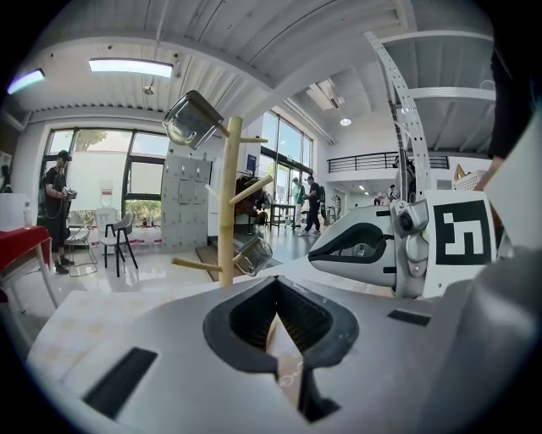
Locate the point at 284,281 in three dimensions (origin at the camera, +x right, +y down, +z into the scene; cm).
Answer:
(0.8, 5.5, 9.6)

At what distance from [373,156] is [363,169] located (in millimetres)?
782

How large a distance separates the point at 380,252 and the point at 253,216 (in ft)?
9.778

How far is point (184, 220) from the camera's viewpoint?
2175 mm

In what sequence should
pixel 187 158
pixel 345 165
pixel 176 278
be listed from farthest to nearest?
pixel 345 165, pixel 187 158, pixel 176 278

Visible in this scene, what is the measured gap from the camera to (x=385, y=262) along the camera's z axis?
0.100 meters

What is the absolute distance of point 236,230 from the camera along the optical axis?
3.113 metres

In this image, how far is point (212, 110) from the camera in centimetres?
12.1

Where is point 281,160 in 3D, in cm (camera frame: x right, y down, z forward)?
(31.2, -208.7, 483.2)

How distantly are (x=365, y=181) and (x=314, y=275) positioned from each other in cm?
712.4

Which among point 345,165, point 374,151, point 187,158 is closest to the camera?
point 187,158

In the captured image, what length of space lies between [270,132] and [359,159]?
14.666ft

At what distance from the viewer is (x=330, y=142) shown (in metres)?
6.320

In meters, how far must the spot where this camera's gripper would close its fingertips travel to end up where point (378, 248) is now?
0.106

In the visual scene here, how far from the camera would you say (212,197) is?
247.6 cm

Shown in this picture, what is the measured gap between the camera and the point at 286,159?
5005mm

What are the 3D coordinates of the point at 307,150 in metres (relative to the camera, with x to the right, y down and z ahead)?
(1.717, -3.173, 5.951)

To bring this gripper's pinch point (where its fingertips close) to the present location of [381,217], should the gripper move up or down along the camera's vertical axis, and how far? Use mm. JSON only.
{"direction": "up", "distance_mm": 49}

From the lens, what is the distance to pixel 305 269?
435 mm

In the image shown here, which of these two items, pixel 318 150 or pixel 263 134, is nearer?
pixel 263 134

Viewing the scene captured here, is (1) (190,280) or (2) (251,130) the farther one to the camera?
(2) (251,130)

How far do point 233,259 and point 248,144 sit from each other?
12.960 feet

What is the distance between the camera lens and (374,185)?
18.839ft

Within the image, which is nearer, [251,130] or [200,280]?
[200,280]

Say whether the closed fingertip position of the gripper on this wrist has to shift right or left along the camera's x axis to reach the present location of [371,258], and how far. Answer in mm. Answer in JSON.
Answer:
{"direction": "right", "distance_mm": 95}

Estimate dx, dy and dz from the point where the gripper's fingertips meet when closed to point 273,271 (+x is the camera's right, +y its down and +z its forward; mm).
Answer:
(-10, 143, 300)

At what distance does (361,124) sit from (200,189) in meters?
7.315
